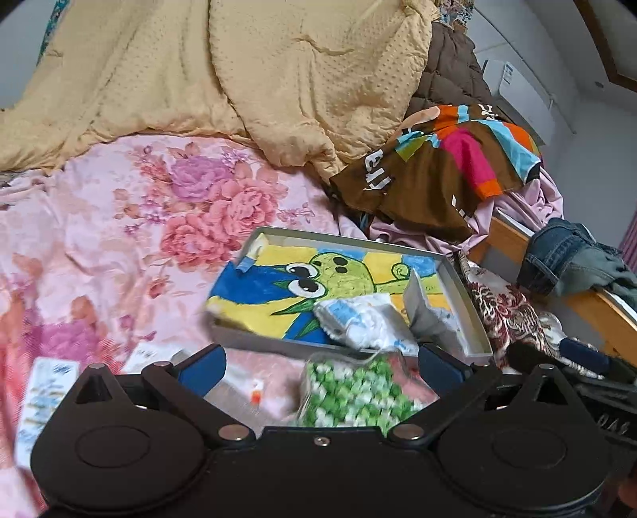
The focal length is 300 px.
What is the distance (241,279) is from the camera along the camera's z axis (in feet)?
1.374

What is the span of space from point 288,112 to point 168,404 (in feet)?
2.650

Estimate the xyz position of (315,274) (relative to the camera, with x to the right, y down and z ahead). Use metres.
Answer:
(-0.010, 0.000, 0.486)

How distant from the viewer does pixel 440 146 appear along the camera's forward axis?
56.6 centimetres

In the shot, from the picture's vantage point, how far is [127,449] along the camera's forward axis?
45 millimetres

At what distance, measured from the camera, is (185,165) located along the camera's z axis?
0.540 m

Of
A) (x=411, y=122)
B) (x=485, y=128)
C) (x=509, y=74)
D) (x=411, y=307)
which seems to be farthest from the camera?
(x=509, y=74)

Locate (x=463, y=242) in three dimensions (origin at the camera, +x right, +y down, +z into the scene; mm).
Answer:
(287, -65, 553)

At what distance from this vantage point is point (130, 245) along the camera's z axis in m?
0.405

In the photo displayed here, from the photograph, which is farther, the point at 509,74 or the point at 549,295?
the point at 509,74

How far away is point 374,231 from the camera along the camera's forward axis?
61.5cm

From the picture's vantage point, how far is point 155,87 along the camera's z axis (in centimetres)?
53.0

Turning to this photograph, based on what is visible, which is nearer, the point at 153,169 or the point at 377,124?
the point at 153,169

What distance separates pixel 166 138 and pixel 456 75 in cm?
79.7

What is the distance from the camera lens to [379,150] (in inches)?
25.02

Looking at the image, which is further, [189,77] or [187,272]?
[189,77]

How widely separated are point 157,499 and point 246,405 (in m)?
0.173

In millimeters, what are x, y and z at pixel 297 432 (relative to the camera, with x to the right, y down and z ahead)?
(-5, 36, 61)

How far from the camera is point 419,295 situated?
13.04 inches

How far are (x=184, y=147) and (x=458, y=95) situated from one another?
738mm

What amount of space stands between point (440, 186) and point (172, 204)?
0.519 meters

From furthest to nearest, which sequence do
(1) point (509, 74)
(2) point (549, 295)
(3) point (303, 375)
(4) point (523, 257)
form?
1. (1) point (509, 74)
2. (4) point (523, 257)
3. (2) point (549, 295)
4. (3) point (303, 375)

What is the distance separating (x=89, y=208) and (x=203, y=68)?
49.8cm
